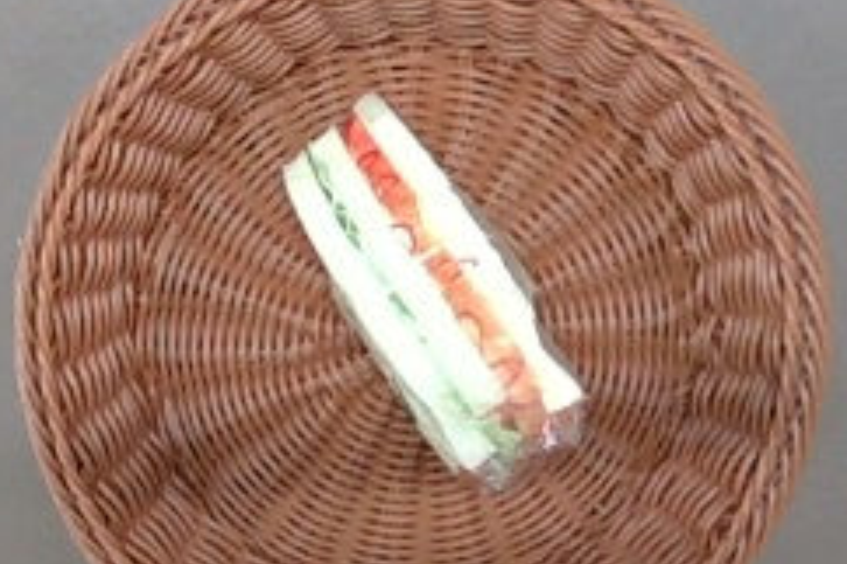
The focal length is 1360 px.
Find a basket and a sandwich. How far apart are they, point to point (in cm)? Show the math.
Basket: pixel (169, 425), depth ≈ 54.6 cm
Sandwich: pixel (432, 292), depth ≈ 43.9 cm
Difference across the image ≈ 10.7 cm
Depth difference = 54.6 − 43.9 = 10.7 cm
Distance = √(difference across the image² + depth difference²) = √(10.7² + 10.7²) = 15.1 cm
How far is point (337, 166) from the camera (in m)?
0.48
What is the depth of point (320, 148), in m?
0.49
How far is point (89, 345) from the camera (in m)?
0.52
